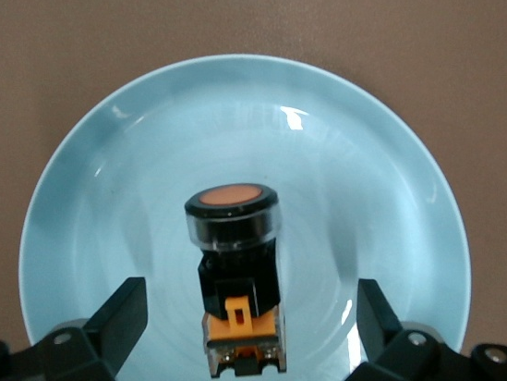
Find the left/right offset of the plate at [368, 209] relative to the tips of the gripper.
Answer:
My estimate is 5.2 centimetres to the right.
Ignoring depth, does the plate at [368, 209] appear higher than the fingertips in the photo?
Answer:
Yes.
